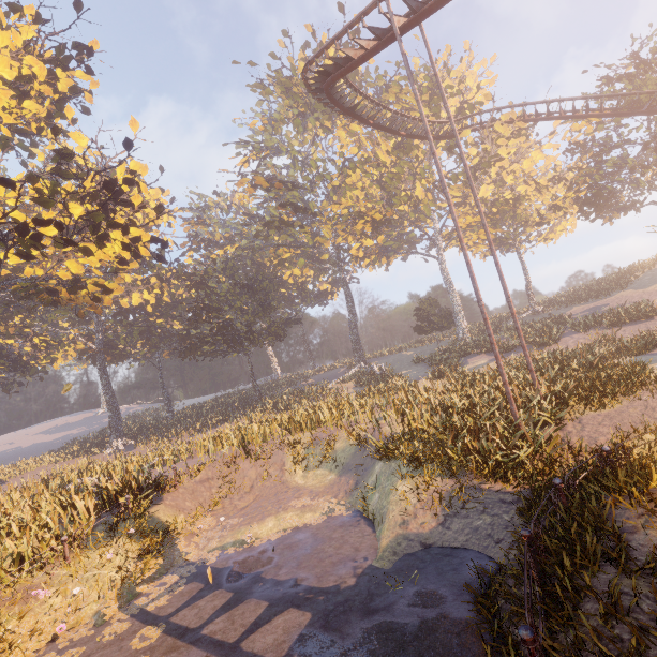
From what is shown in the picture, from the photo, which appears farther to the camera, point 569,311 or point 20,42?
point 569,311

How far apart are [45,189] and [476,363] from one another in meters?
30.6

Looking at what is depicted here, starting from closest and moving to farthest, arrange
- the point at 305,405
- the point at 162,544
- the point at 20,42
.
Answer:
the point at 162,544 < the point at 20,42 < the point at 305,405

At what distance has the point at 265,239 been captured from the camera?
41.2 metres

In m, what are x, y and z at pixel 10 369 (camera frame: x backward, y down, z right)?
(-34.15, 3.98, -31.30)

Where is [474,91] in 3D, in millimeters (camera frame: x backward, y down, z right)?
(-42875, -29970, 18444)

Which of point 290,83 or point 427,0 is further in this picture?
point 290,83

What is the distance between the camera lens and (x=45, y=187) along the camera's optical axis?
17.5 m

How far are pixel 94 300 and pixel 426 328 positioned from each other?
31.6 meters

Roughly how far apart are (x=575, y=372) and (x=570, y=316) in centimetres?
2112

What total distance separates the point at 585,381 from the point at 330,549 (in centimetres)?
1123

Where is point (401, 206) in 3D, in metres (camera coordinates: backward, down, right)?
(-40.03, -14.37, 8.58)

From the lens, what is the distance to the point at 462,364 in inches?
1152

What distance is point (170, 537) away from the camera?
1151 centimetres

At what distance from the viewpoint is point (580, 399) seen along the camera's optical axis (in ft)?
36.4

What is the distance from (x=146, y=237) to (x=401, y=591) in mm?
21578

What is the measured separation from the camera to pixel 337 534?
990cm

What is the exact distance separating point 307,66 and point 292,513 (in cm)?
2061

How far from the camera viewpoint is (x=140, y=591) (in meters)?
9.41

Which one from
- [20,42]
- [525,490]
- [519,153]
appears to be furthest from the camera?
[519,153]

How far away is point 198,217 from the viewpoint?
216ft

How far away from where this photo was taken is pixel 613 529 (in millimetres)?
5013

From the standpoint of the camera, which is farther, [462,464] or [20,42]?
[20,42]
